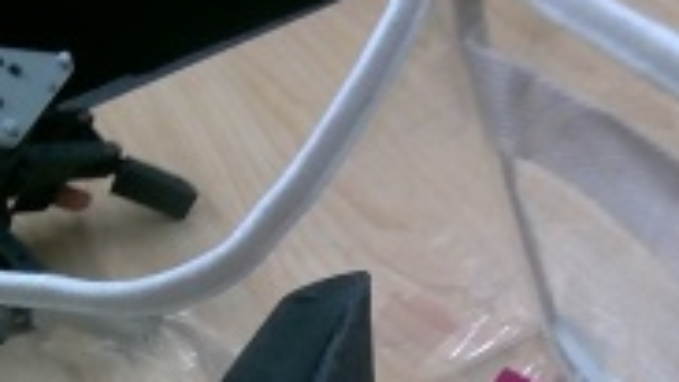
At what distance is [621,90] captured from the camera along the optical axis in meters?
0.462

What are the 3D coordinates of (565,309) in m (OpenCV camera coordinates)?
(0.105, 0.055, 0.362)

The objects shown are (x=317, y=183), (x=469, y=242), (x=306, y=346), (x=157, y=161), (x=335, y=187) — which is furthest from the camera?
(x=157, y=161)

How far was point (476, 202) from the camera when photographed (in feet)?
1.392

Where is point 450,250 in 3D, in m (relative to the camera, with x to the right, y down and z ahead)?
(0.056, 0.030, 0.405)

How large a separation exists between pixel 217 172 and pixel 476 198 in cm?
15.4

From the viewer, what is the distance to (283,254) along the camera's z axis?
0.431m

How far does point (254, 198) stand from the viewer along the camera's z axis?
1.525 ft

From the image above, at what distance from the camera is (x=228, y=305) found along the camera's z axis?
1.357 feet

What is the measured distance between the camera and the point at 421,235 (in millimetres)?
417

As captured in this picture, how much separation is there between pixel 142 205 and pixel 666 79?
0.342 metres

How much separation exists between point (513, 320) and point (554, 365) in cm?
3.2

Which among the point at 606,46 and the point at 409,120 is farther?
the point at 409,120

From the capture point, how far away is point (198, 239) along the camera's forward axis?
0.453m

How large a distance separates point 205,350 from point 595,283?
0.615ft

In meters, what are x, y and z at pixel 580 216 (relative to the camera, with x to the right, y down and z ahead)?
(0.123, 0.013, 0.400)

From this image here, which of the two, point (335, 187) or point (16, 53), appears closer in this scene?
point (16, 53)

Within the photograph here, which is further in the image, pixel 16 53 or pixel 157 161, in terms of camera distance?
pixel 157 161

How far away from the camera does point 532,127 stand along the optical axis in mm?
222

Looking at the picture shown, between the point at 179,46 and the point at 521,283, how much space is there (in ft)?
2.963

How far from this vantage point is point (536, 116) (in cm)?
22.0

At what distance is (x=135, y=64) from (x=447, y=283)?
876 millimetres

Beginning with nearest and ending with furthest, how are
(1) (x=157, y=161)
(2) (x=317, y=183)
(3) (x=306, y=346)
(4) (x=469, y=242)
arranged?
(3) (x=306, y=346) → (2) (x=317, y=183) → (4) (x=469, y=242) → (1) (x=157, y=161)
